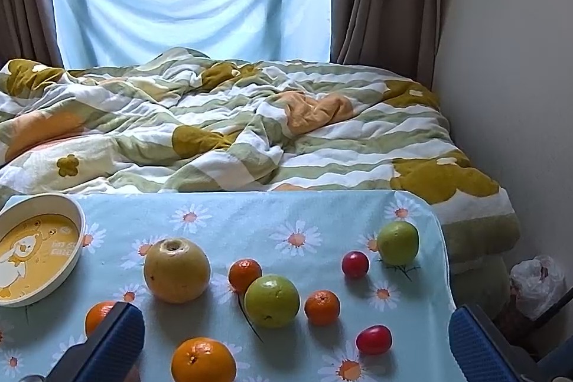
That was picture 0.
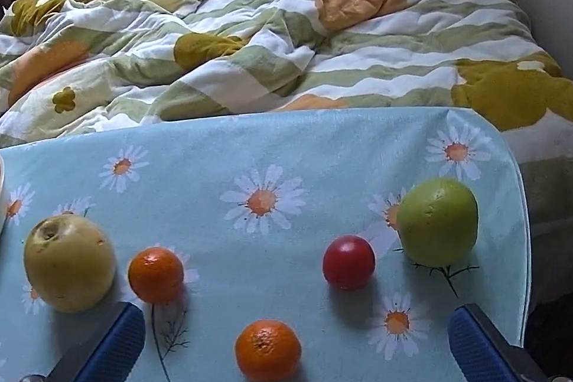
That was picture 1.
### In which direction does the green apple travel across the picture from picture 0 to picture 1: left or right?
right

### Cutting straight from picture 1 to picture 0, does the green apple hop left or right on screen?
left

